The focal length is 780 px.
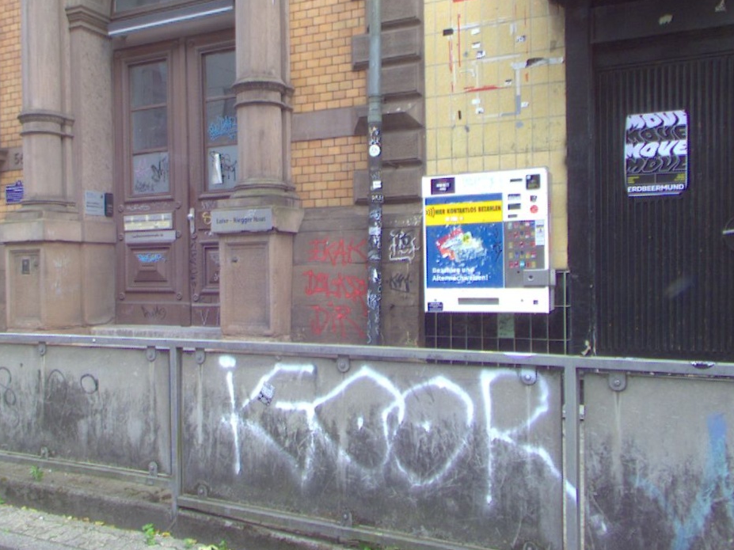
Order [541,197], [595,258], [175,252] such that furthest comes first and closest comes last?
[175,252] → [595,258] → [541,197]

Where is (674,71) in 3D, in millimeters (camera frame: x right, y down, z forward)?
(2231, -1443, 6153)

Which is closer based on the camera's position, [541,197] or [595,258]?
[541,197]

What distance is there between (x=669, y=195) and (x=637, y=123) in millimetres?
582

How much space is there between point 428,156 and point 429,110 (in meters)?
0.37

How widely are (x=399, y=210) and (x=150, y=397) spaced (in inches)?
124

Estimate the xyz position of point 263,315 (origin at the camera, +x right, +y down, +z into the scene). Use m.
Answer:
(-0.90, 0.34, 6.66)

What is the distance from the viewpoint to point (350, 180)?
22.8ft

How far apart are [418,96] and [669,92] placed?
1.87 meters

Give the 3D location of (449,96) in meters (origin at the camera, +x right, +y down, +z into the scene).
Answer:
(0.66, -1.43, 6.63)

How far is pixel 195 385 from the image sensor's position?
13.4 feet

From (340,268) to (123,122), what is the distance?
3400 mm

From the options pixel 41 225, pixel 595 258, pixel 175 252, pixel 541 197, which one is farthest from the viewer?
pixel 175 252

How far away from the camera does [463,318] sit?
254 inches

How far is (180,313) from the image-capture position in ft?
26.7

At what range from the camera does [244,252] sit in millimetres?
6729

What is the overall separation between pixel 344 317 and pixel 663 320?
2442 millimetres

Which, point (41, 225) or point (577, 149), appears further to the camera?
point (41, 225)

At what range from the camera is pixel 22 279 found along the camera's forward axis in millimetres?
7685

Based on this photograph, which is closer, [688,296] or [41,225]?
[688,296]

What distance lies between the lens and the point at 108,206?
8.34 metres

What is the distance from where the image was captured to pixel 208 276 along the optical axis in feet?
26.5

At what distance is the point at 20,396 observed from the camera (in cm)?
463
